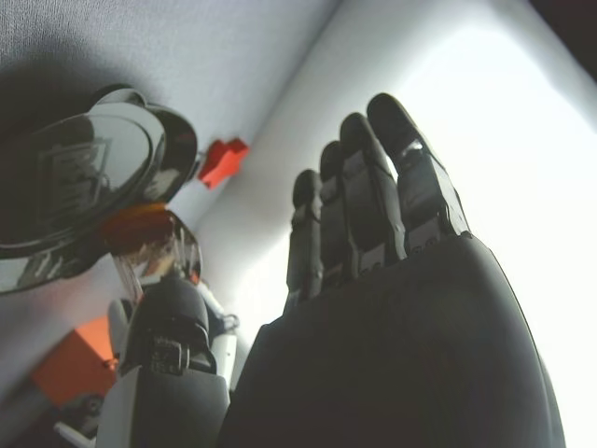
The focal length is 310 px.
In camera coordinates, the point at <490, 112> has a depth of 31 cm.
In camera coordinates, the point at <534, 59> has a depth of 27 cm.
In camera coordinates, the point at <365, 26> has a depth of 29 cm.
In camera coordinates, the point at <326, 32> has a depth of 30 cm.
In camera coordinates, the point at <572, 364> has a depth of 42 cm.
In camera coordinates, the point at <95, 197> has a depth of 22 cm.
